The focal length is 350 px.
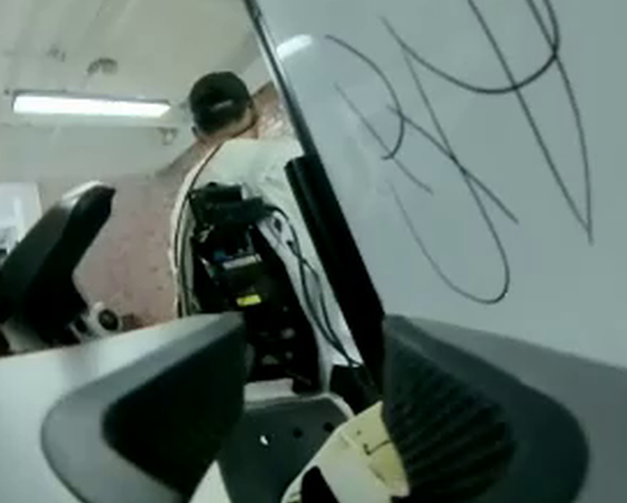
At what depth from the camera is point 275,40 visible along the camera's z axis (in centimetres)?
20.7

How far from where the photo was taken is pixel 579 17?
5.3cm

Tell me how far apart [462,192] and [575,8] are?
0.072 meters

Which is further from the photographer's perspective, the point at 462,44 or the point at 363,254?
the point at 363,254

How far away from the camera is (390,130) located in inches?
5.47

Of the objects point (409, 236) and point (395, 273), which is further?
point (395, 273)

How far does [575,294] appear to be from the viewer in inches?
3.61

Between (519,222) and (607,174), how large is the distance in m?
0.034

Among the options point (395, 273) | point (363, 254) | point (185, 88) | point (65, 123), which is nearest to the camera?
point (395, 273)

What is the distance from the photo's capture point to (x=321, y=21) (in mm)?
147

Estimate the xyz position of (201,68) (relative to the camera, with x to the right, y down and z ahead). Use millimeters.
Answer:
(-1078, -1663, 2847)

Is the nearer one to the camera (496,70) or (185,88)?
(496,70)

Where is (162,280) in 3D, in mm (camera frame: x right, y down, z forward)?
(-1765, 397, 4050)

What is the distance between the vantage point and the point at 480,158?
102 mm

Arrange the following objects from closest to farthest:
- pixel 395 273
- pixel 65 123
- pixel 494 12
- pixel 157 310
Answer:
pixel 494 12 < pixel 395 273 < pixel 65 123 < pixel 157 310

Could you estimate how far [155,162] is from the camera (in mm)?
3699

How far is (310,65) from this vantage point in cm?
17.8

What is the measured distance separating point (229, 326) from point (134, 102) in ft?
9.186

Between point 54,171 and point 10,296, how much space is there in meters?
3.833

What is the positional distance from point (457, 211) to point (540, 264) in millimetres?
36

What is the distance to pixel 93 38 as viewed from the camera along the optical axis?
1.923m

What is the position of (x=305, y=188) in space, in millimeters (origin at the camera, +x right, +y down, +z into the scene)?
(-6, -44, 241)
